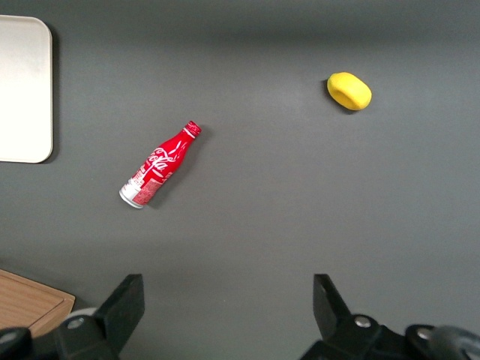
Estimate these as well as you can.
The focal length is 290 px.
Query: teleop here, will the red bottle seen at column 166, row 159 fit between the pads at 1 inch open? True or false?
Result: False.
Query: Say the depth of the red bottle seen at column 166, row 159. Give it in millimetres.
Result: The red bottle seen at column 166, row 159 sits about 510 millimetres away.
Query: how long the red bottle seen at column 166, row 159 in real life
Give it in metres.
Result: 0.187 metres end to end.
